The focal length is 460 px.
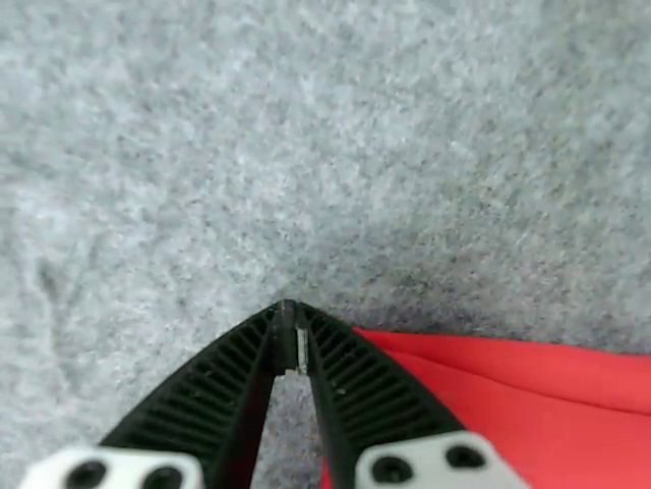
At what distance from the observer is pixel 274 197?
110 millimetres

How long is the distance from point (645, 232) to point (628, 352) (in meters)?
0.036

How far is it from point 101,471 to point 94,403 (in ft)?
0.181

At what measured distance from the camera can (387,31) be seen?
0.332 ft

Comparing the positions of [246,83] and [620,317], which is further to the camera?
[620,317]

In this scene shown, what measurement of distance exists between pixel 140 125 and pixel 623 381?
13.9cm

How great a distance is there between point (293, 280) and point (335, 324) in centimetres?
1.6

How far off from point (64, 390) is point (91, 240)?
0.138ft

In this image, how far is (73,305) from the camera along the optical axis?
0.113 metres

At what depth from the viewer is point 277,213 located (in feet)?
0.364

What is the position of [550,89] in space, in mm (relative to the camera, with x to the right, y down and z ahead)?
(55, -35, 108)

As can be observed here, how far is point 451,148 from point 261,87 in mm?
46

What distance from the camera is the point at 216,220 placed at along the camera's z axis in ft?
0.361

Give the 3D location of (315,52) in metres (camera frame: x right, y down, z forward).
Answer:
(0.001, -0.040, 0.101)

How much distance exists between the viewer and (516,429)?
0.128 meters

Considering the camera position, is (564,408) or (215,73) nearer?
(215,73)

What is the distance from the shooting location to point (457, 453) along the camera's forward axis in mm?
76

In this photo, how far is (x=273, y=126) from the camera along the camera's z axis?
10.5cm

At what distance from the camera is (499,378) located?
124 mm

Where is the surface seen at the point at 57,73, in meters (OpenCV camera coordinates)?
(-0.054, -0.034, 0.097)
